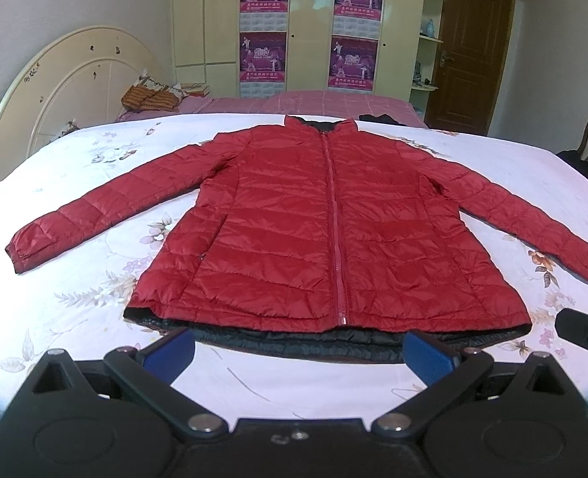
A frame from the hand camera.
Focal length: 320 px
Depth estimate for the cream arched headboard at column 72, row 79, please. In metres, please.
about 1.14 metres
Range to the white floral bedsheet at column 93, row 290 (metres)?
about 0.33 metres
Is distance camera to the brown wooden door at column 476, row 49 smaller than 4 metres? Yes or no?
yes
Give the depth of the spot at pixel column 378, row 40 relative to the camera. In metres, please.
about 2.19 metres
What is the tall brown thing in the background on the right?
A wooden door
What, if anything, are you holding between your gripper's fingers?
I'm not holding anything between my fingers.
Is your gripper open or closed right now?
My gripper is open, with its fingers spread apart.
